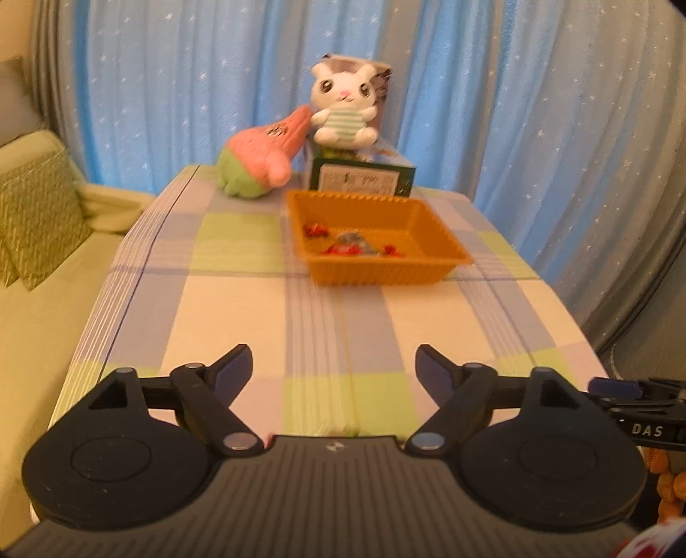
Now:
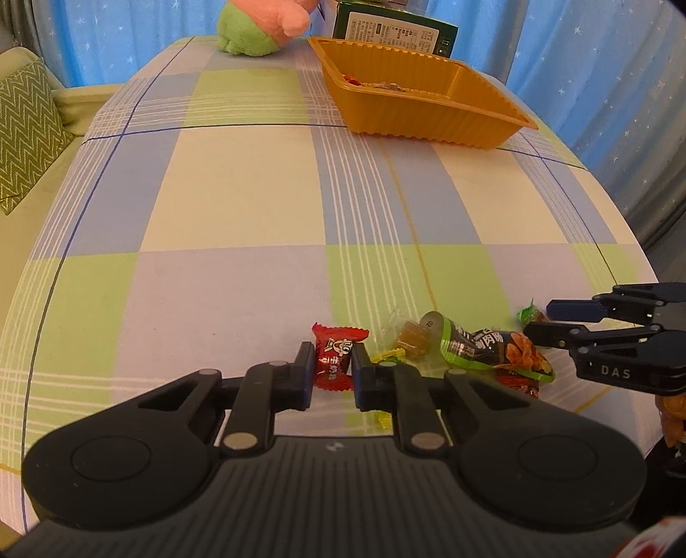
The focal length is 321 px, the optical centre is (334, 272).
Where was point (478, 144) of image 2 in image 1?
[421, 281]
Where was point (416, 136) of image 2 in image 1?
[366, 282]
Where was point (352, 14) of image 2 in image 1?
[323, 168]
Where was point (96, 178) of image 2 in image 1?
[124, 306]
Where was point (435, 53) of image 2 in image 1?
[397, 193]
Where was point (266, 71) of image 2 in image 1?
[256, 217]
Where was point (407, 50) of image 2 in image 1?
[371, 195]
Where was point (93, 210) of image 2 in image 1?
[124, 333]
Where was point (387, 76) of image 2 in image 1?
[353, 221]
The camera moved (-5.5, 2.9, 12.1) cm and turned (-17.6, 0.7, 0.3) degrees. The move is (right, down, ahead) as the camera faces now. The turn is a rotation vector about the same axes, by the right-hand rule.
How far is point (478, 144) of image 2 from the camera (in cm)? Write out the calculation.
Same point in image 1: (421, 281)
Lens distortion: too large to triangulate
Depth ≈ 36.8 cm
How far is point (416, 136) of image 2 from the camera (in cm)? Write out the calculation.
Same point in image 1: (366, 282)
Lens distortion: too large to triangulate
Depth ≈ 34.8 cm
